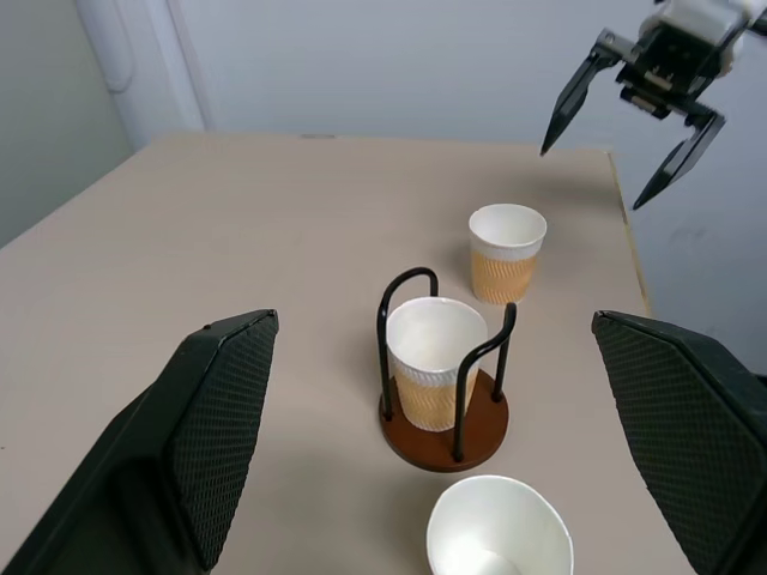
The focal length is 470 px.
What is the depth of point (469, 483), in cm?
25.8
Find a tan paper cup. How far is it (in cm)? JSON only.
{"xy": [507, 230], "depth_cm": 46.9}
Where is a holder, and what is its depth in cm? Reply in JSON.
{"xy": [477, 434], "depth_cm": 35.6}
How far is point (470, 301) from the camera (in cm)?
47.6
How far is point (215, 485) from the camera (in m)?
0.069
